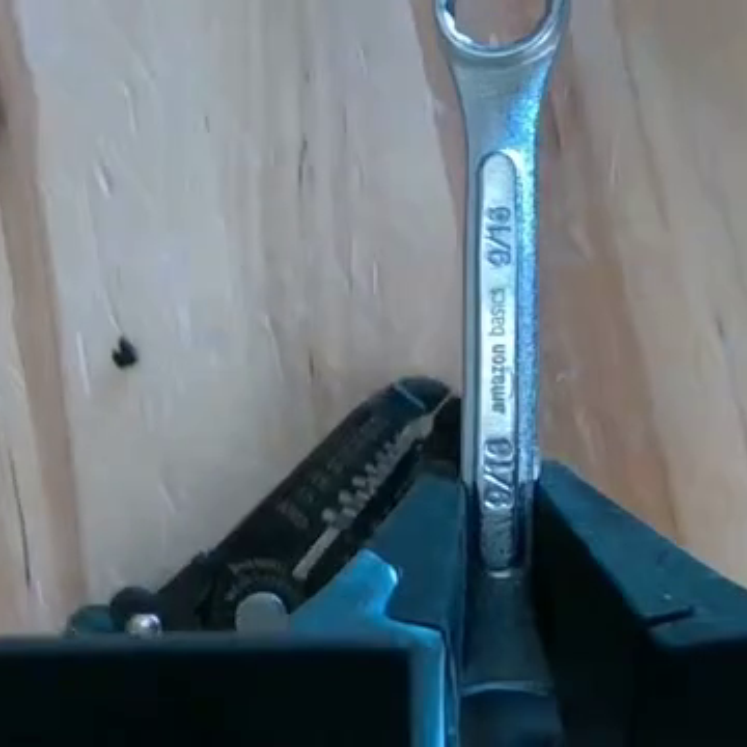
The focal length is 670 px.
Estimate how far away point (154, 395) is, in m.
0.13
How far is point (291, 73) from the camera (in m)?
0.13
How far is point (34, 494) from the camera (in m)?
0.13
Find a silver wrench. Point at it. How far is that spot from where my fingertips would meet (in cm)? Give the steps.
Where the fingertips would meet: at (501, 490), depth ≈ 10.9 cm
Silver wrench: at (499, 73), depth ≈ 10.4 cm
Forward = object depth - fingertip depth = 10.4 - 10.9 = -0.5 cm
Right of the fingertips ≈ -0.1 cm
Down from the fingertips ≈ -6.6 cm
Straight-line distance = sqrt(forward^2 + right^2 + down^2) = sqrt((-0.5)^2 + (-0.1)^2 + (-6.6)^2) = 6.6 cm
